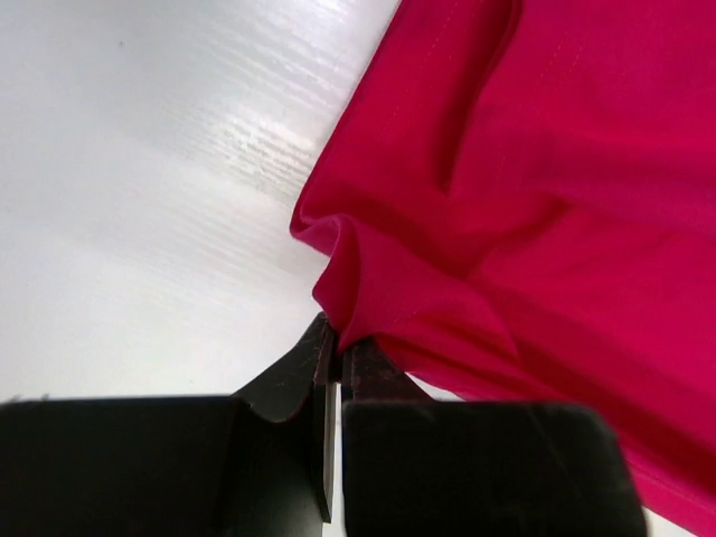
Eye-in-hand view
Say whether point [693, 459] is located less than 30 cm from the camera that shot this.
Answer: Yes
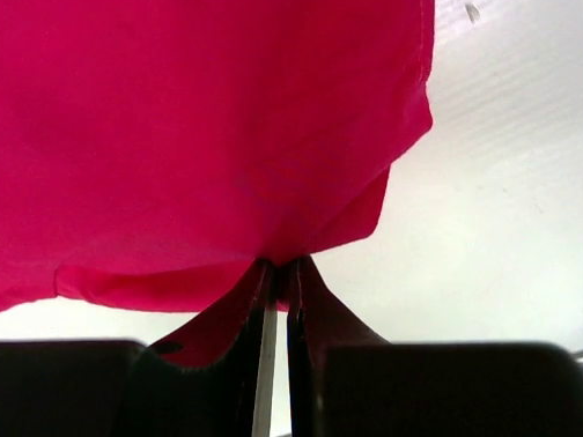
Say whether point [94, 237] is located less than 30 cm from the camera that shot this.
Answer: Yes
